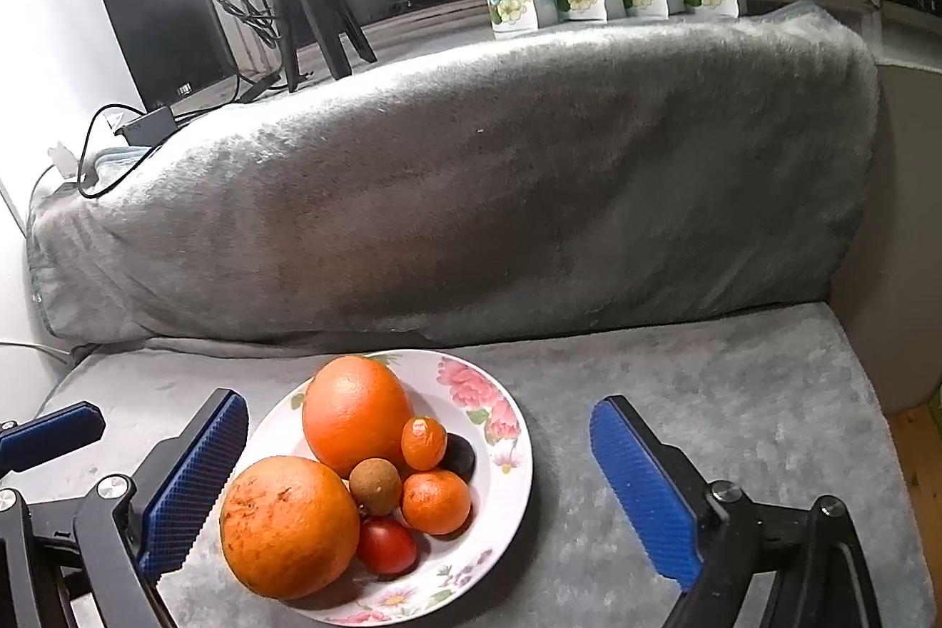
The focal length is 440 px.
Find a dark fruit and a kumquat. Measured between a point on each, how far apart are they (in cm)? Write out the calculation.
Dark fruit: pixel (460, 456), depth ≈ 22.8 cm
Kumquat: pixel (424, 443), depth ≈ 21.2 cm
Offset in the image plane ≈ 2.5 cm
Depth offset = 22.8 − 21.2 = 1.6 cm
Distance = √(offset in the image plane² + depth offset²) = √(2.5² + 1.6²) = 3.0 cm
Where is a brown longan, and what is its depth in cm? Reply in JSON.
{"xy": [375, 486], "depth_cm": 19.4}
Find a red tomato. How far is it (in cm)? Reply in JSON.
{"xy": [387, 547], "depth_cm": 18.5}
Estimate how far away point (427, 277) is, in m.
0.29
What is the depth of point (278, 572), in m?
0.15
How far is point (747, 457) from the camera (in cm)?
17.6
